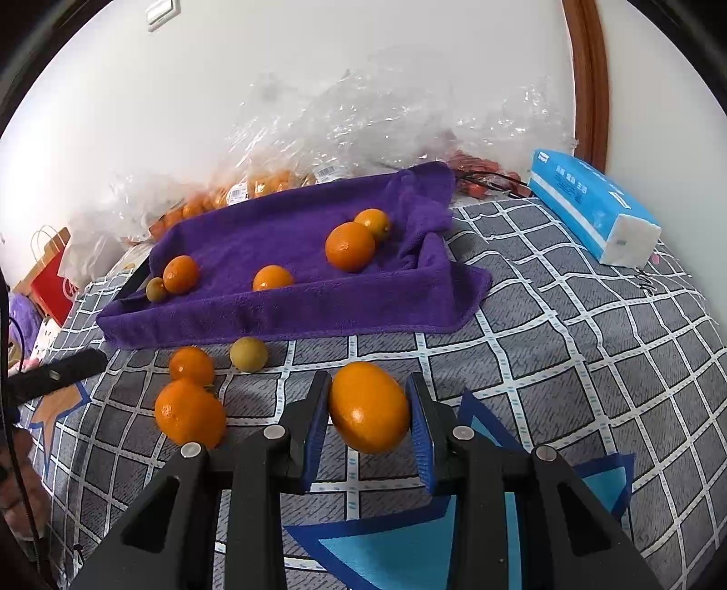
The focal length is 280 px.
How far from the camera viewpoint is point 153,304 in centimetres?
23.8

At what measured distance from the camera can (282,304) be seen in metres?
0.169

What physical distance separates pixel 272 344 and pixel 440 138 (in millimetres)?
313

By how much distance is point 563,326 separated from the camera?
137 millimetres

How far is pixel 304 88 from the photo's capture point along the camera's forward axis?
0.360m

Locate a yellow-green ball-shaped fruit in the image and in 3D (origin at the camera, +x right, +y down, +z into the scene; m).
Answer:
(249, 354), at (-0.074, 0.028, 0.161)

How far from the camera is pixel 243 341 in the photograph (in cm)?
16.4

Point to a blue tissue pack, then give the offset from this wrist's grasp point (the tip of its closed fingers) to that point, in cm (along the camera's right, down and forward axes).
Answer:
(595,213), offset (19.9, -12.0, 4.7)

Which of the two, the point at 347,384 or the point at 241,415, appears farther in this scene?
the point at 241,415

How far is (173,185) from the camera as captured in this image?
1.199 feet

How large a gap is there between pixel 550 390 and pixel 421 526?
93 millimetres

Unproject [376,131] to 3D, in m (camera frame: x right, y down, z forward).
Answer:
(0.009, -0.222, 0.300)

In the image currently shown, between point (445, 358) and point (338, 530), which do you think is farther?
point (445, 358)

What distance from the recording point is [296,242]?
0.904 feet

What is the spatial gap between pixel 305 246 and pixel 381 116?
0.642 ft

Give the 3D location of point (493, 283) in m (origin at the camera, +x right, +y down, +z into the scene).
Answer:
(0.089, -0.018, 0.186)

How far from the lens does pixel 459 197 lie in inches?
12.54

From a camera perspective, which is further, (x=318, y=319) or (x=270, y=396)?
(x=318, y=319)

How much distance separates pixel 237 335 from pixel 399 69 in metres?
0.348
